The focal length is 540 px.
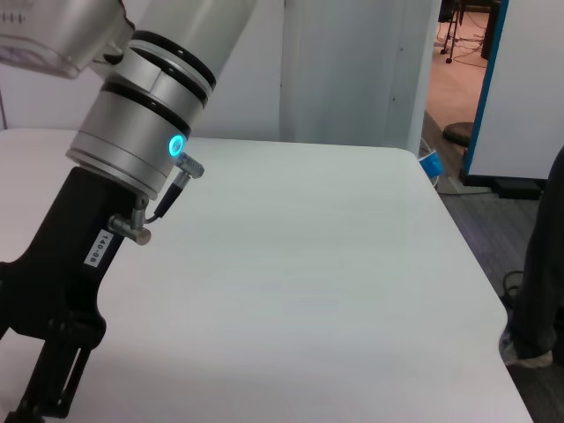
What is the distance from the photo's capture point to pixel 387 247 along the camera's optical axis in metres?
0.51

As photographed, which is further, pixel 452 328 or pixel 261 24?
pixel 261 24

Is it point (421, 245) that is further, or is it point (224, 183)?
point (224, 183)

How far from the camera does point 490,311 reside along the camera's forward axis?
0.43 metres

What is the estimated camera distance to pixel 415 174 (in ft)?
2.19

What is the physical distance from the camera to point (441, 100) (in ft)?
10.22

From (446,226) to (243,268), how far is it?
222 mm

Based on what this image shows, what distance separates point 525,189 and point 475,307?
1850 millimetres

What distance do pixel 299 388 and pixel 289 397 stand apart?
1.0 cm

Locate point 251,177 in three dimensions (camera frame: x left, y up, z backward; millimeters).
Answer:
(29, 45, -639)

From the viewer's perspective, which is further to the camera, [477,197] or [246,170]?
[477,197]

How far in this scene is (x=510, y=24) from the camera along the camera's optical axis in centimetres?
177.9

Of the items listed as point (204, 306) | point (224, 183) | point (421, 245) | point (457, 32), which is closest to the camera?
point (204, 306)

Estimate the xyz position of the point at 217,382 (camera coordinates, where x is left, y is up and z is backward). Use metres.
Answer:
(0.038, -0.107, -0.347)

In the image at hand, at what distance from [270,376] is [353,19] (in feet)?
1.77

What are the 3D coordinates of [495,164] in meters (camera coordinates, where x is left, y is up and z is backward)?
(-0.819, 0.189, -2.018)

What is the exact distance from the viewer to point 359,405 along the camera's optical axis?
0.33 metres

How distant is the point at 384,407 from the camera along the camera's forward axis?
1.095 feet

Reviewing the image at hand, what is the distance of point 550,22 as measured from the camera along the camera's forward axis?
1.78 meters

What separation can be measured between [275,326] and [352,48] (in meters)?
0.48

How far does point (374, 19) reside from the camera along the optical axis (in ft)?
2.40

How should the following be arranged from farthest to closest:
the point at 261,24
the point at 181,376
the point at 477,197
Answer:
the point at 477,197
the point at 261,24
the point at 181,376

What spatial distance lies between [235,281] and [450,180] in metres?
1.97
